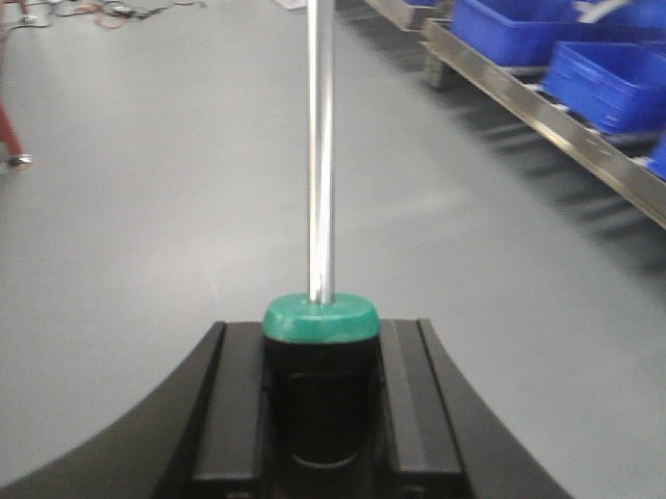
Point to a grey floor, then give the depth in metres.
(x=136, y=208), 1.74 m

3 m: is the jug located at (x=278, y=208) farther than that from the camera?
No jug visible.

